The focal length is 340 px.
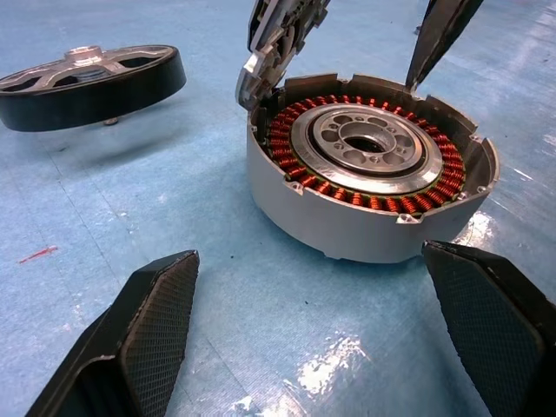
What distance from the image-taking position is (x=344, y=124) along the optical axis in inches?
5.09

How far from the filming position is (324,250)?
109 millimetres

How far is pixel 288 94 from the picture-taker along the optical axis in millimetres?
140

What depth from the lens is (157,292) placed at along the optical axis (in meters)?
0.076

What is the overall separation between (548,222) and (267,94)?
0.138 metres

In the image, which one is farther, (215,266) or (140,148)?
(140,148)

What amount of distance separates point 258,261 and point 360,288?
0.037m

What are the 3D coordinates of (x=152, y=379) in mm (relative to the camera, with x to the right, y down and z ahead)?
(-26, 35, 71)

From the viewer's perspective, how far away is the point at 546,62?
296 millimetres

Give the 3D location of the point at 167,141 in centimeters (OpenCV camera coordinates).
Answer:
(-5.4, -3.4, 16.7)

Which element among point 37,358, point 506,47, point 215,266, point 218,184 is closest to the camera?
point 37,358

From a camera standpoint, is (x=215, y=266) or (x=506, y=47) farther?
(x=506, y=47)

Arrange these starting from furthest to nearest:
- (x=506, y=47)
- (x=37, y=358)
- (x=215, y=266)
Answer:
(x=506, y=47), (x=215, y=266), (x=37, y=358)

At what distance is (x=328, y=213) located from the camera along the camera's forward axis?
0.098 metres

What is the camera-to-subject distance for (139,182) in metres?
0.146

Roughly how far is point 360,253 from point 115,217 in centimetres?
9.2

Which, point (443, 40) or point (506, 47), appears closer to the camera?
point (443, 40)

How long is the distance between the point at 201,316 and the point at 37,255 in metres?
0.062

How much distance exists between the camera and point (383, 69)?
0.251 metres

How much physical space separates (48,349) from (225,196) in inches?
3.11

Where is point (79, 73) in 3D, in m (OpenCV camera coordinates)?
(-0.087, -0.060, 0.147)

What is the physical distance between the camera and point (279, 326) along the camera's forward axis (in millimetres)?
106

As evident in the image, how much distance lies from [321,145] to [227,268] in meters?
0.054
